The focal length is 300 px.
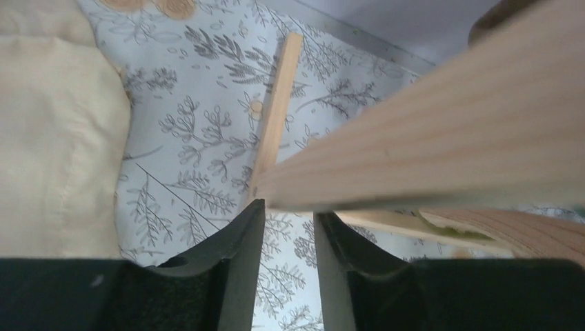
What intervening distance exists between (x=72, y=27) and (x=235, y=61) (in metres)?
0.109

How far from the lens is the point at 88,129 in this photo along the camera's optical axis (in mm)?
184

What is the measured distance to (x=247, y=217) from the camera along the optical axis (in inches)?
4.48

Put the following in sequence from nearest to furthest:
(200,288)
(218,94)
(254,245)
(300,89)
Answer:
1. (200,288)
2. (254,245)
3. (218,94)
4. (300,89)

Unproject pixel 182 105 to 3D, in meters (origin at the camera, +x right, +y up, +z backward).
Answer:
(-0.085, 0.048, -0.225)

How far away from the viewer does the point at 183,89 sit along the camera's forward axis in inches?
8.92

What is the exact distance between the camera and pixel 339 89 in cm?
27.1

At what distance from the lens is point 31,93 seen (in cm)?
16.9

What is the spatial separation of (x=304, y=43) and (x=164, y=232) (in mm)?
196

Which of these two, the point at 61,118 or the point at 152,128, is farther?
the point at 152,128

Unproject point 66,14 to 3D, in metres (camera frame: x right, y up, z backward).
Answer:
(-0.151, 0.102, -0.195)

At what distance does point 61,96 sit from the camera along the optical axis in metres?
0.177

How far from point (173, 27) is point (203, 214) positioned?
14.8cm

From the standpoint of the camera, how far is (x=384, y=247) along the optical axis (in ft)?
0.867

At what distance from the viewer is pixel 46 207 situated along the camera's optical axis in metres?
0.169

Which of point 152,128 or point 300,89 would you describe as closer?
point 152,128

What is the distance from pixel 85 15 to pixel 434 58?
31.5 centimetres
